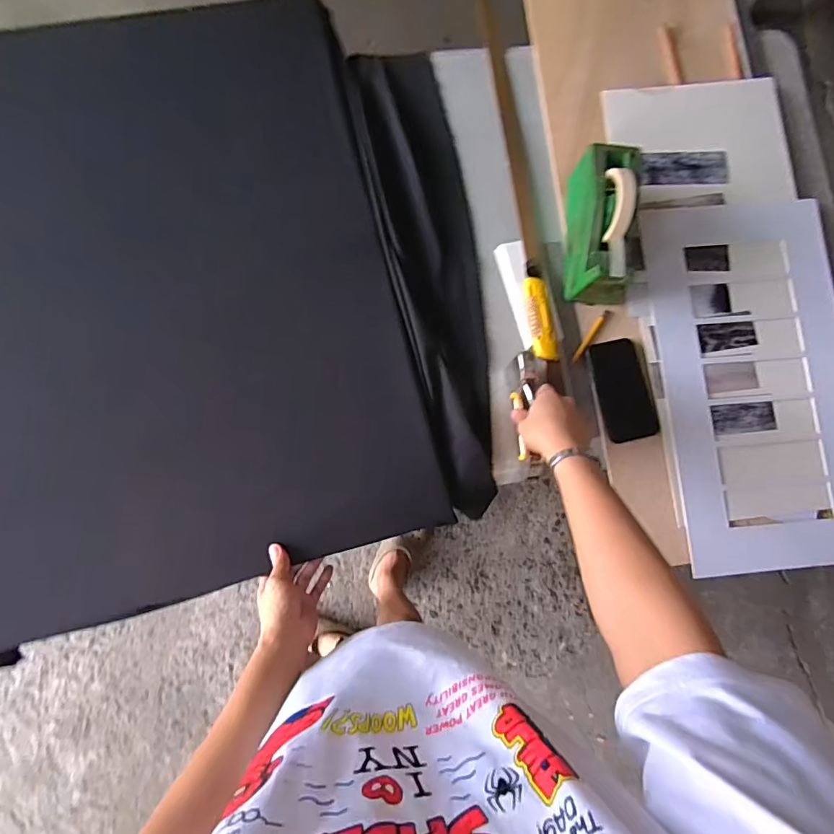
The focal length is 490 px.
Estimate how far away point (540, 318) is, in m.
0.719
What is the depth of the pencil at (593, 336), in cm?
74.5
